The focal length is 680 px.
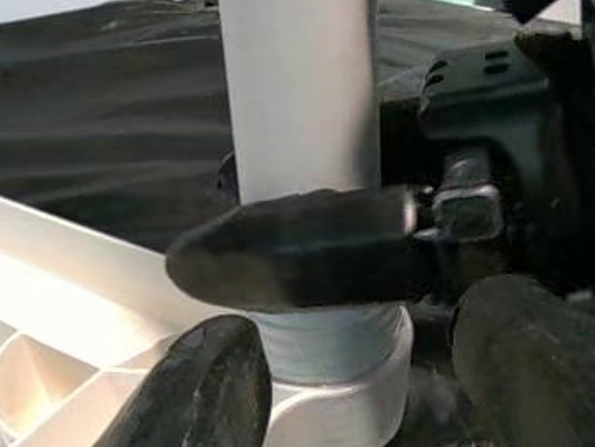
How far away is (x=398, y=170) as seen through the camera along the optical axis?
0.150 m

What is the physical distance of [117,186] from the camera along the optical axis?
1.003 feet

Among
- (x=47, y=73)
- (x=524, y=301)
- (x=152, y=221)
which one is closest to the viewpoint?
(x=524, y=301)

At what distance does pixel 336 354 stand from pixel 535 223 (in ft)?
0.171

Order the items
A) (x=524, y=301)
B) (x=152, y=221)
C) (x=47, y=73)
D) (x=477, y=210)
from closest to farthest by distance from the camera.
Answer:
(x=524, y=301) < (x=477, y=210) < (x=152, y=221) < (x=47, y=73)

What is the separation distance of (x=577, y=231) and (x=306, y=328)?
5.9 centimetres

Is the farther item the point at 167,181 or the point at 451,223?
the point at 167,181

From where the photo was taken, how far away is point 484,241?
125mm

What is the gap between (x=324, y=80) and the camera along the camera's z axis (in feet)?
0.424

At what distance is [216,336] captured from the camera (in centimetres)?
8.9

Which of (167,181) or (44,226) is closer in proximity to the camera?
(44,226)

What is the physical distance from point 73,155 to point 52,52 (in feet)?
0.600

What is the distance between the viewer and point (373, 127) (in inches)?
5.50

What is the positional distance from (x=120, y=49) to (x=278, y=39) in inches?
15.34

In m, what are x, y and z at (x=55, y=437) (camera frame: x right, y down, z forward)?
(-0.049, 0.044, 0.136)

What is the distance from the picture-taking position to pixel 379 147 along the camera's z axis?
0.148 metres

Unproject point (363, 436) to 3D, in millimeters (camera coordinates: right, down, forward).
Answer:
(16, 53, 166)

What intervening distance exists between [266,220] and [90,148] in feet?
0.788

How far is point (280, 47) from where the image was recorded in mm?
127

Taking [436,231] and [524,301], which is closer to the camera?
[524,301]

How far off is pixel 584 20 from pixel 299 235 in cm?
6.5

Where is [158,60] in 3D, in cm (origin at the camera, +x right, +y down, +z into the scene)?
(-9.4, -11.0, 46.1)

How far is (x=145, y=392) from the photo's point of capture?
0.076 metres
